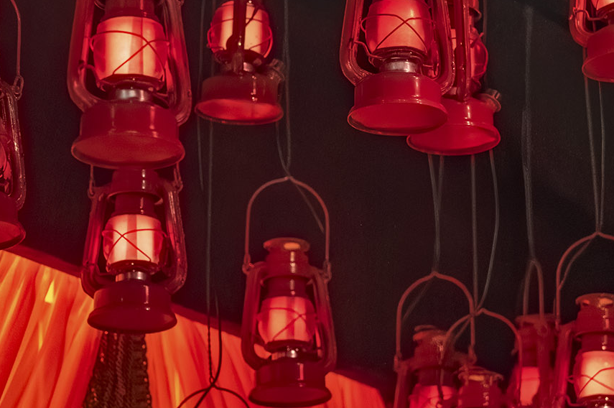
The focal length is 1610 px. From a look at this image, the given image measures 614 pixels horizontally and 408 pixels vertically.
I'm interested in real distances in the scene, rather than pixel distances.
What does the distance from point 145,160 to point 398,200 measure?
313 centimetres

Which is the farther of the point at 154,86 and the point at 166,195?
the point at 166,195

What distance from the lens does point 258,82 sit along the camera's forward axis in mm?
3177

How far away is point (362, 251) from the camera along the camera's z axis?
569 centimetres

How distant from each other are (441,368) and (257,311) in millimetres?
1158

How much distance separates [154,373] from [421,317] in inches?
58.3

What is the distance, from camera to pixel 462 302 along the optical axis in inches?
242

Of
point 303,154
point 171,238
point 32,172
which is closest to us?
point 171,238

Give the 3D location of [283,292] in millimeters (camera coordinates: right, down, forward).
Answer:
(-56, 211, 3853)

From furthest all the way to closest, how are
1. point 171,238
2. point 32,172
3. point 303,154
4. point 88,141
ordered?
point 303,154, point 32,172, point 171,238, point 88,141

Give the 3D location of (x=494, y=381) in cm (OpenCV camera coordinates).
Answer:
(50, 47, 430)

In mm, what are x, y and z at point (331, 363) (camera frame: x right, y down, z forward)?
(56, 367, 3712)

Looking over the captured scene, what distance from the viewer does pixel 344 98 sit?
5714mm

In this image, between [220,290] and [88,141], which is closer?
[88,141]

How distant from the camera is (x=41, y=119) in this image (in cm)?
459

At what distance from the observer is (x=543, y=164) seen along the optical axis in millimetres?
6365

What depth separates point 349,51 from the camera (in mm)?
2941

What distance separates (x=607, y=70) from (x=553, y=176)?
3.33 m

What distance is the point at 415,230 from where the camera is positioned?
19.3 ft

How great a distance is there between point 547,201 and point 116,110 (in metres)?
3.90

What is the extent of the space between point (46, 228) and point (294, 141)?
46.4 inches

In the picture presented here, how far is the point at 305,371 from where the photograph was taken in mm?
3696

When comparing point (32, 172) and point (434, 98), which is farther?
point (32, 172)
